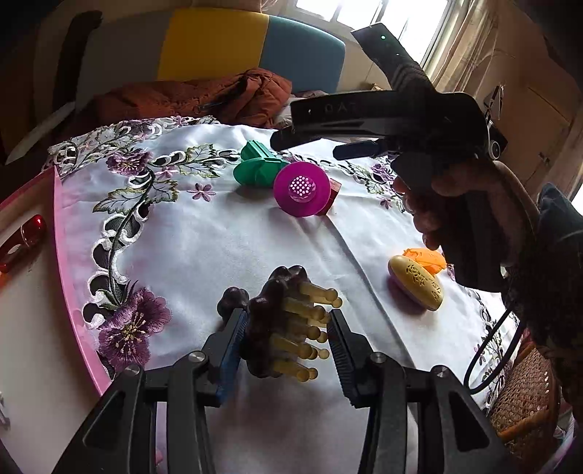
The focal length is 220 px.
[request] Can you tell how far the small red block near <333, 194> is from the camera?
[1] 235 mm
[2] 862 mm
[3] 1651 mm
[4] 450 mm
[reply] [1]
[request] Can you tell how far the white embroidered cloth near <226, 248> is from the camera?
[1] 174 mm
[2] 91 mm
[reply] [1]
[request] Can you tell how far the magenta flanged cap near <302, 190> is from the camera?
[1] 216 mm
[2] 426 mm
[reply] [1]
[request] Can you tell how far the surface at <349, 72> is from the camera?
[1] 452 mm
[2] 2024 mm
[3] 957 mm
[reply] [3]
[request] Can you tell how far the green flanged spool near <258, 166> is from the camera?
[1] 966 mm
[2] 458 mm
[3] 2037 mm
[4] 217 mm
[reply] [4]
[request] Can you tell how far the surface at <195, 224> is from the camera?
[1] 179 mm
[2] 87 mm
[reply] [1]
